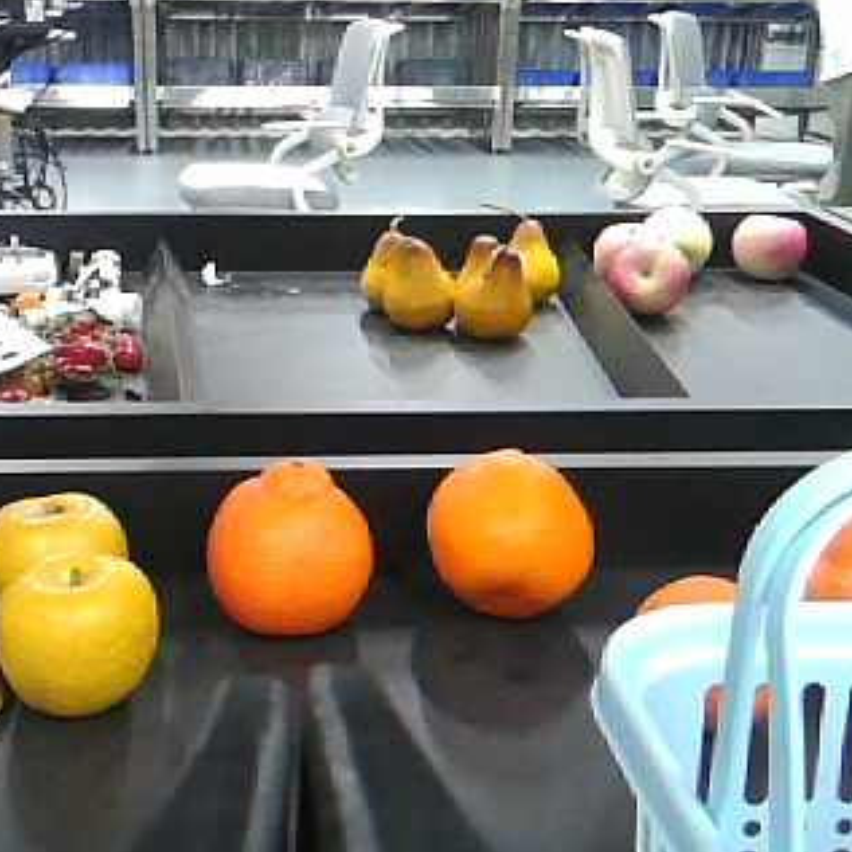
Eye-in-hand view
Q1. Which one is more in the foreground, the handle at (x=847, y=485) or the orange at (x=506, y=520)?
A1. handle

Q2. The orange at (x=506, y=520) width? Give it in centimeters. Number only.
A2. 8.7

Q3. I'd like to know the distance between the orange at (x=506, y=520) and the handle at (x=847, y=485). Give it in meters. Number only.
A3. 0.417

